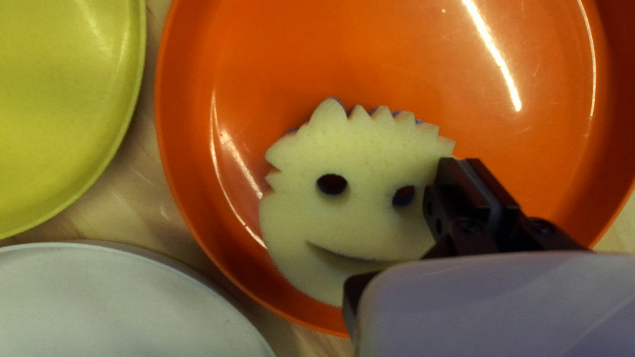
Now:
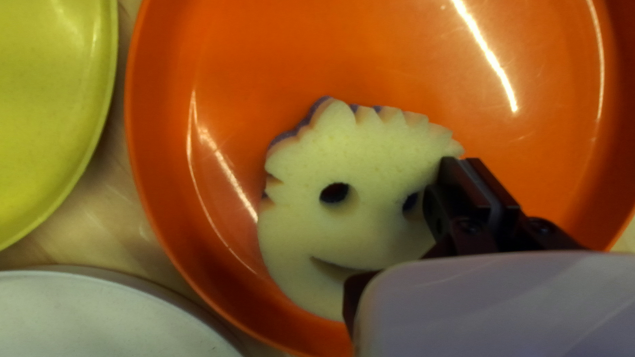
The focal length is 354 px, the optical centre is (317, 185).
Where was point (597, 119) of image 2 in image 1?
[590, 116]
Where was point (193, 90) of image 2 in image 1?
[214, 83]
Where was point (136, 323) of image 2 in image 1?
[156, 295]
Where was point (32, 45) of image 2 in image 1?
[69, 40]
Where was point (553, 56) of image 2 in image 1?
[549, 57]
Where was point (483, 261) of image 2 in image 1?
on the gripper
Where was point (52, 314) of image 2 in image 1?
[81, 285]
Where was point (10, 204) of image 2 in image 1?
[46, 184]
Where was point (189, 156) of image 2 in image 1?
[210, 144]
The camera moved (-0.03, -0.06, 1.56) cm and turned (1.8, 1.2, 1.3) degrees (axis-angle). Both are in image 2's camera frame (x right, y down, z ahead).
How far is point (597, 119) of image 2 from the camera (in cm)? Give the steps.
In image 1: (590, 116)
Lens distortion: small
Without the rotation = (590, 116) rotated by (-1.8, -1.2, -1.3) degrees = (575, 123)
Shift in x = 575 - 597 = -22 px
Pixels from centre = 575 - 317 = 258 px
Depth = (focal length * move right - pixels from centre * move ahead) / shift = (354 * (-0.03) - 258 * 1.56) / (-22) = (-10.62 - 402.48) / (-22) = -413.1 / (-22) = 18.8 cm
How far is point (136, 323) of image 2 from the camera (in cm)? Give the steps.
In image 1: (156, 295)
Lens distortion: small
Without the rotation = (156, 295) rotated by (-1.8, -1.2, -1.3) degrees = (148, 312)
Shift in x = 148 - 136 = 12 px
Pixels from centre = 148 - 317 = -169 px
Depth = (focal length * move right - pixels from centre * move ahead) / shift = (354 * (-0.03) - (-169) * 1.56) / 12 = (-10.62 - (-263.64)) / 12 = 253.02 / 12 = 21.1 cm
